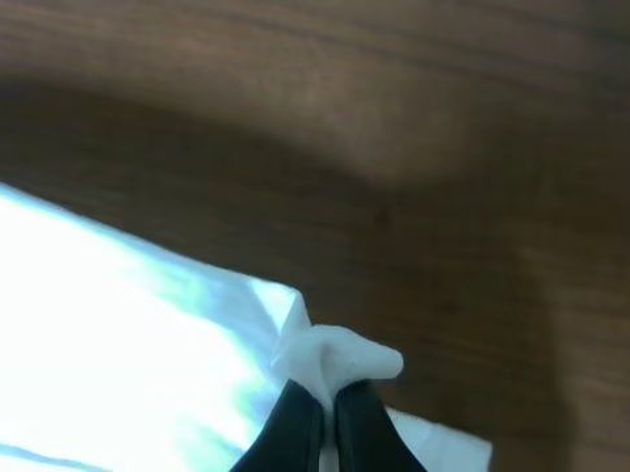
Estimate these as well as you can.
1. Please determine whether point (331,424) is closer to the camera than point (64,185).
Yes
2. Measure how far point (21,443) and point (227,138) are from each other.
6.4 in
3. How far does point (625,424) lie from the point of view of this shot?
6.2 in
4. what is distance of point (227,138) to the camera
7.0 in
